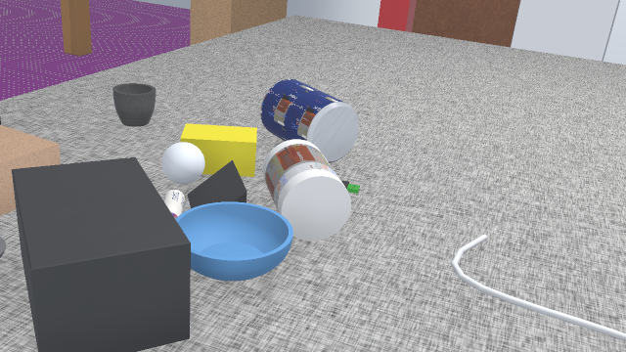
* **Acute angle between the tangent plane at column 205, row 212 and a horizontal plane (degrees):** 83 deg
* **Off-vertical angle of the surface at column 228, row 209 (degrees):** 6 deg
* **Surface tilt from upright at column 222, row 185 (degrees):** 51 deg
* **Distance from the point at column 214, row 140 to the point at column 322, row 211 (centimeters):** 16.7 centimetres
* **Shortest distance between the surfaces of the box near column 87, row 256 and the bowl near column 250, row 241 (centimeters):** 1.2 centimetres
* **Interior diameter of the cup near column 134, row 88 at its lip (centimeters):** 4.3 centimetres
